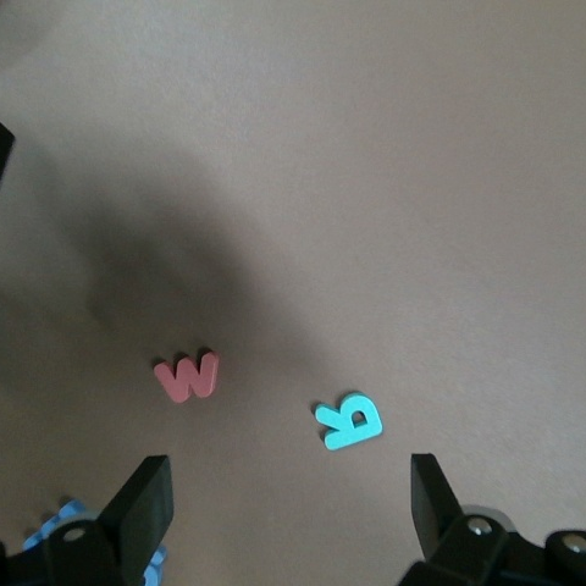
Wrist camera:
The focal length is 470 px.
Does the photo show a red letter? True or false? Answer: True.
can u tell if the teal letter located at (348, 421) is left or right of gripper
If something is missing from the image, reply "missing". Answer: Hmm, right.
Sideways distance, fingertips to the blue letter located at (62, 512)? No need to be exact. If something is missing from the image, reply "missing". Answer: Maybe 5 in to the left.
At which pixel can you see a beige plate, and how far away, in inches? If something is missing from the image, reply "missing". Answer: missing
